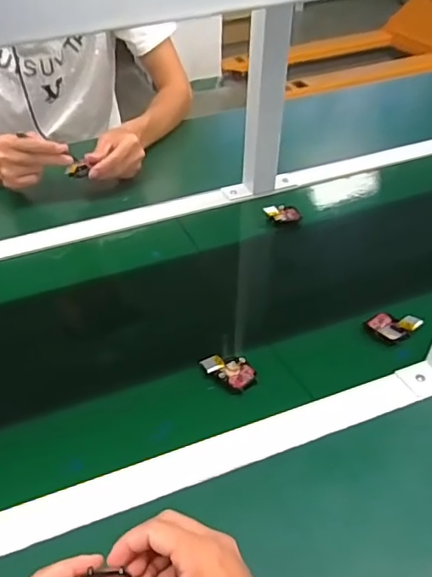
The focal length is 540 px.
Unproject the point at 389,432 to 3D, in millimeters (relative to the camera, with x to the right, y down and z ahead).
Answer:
(164, 141, 514)

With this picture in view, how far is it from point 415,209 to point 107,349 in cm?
68.8

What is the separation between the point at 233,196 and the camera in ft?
2.809

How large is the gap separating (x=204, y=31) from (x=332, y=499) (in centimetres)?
243.2

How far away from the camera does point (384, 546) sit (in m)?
0.428

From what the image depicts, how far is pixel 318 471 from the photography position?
48.1cm

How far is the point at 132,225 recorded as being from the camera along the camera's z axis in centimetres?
81.8

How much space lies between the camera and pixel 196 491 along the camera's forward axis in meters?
0.468

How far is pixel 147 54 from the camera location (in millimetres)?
1037

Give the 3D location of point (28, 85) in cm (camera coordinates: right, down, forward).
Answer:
(-33.4, -34.9, 97.5)

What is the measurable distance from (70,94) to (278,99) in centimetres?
44.3

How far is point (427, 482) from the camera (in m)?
0.473

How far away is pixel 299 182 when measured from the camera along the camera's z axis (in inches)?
34.82

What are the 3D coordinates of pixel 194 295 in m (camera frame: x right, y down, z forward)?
(-0.052, 0.023, 1.173)

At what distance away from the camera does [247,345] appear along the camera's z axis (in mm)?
1018

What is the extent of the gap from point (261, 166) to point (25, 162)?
0.347 m

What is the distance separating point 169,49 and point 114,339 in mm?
590
